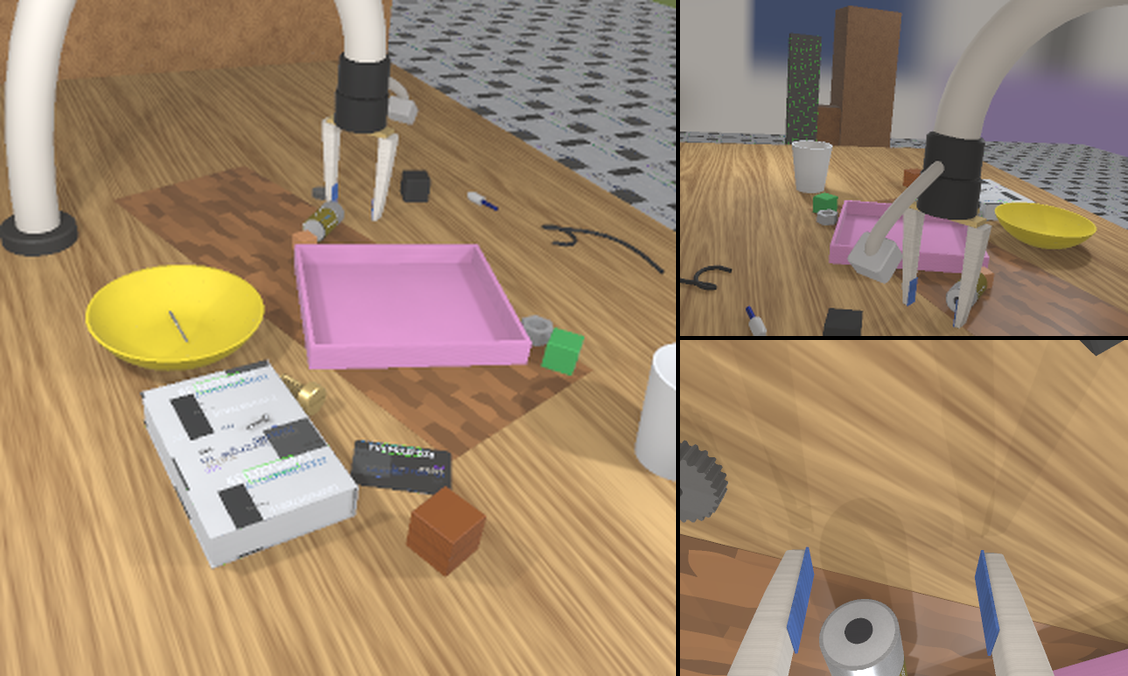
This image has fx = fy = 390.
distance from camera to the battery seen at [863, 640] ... 15.7cm
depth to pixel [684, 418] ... 11.8cm
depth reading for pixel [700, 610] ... 18.1cm
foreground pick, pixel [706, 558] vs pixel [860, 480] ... pixel [860, 480]
